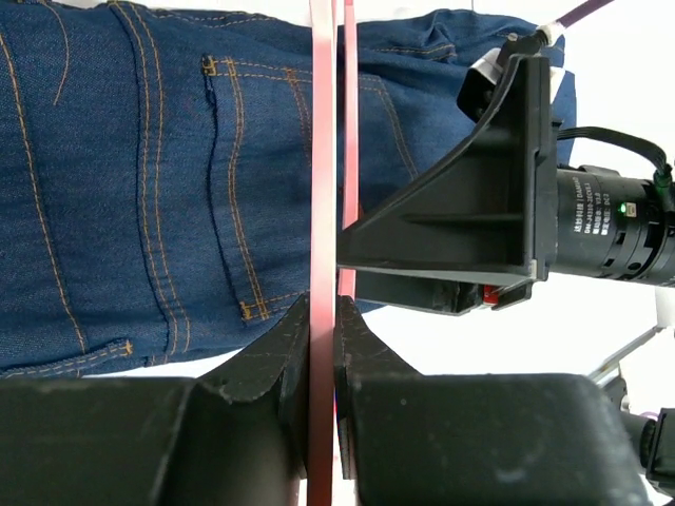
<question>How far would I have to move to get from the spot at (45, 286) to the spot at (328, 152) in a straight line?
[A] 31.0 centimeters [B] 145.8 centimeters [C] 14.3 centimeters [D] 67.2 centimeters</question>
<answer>[C] 14.3 centimeters</answer>
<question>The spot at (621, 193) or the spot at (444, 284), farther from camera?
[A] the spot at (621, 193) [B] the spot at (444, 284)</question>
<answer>[B] the spot at (444, 284)</answer>
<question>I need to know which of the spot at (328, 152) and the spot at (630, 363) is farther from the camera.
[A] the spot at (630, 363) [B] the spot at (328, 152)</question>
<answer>[A] the spot at (630, 363)</answer>
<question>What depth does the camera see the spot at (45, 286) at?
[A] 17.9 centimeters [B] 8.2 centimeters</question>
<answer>[A] 17.9 centimeters</answer>
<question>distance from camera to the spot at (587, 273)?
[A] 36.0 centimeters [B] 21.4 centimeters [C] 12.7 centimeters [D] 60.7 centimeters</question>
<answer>[B] 21.4 centimeters</answer>
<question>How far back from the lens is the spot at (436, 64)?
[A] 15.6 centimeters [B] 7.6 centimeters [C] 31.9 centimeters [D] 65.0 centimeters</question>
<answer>[C] 31.9 centimeters</answer>
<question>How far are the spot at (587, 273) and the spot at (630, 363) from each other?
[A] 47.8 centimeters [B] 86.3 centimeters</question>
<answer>[A] 47.8 centimeters</answer>
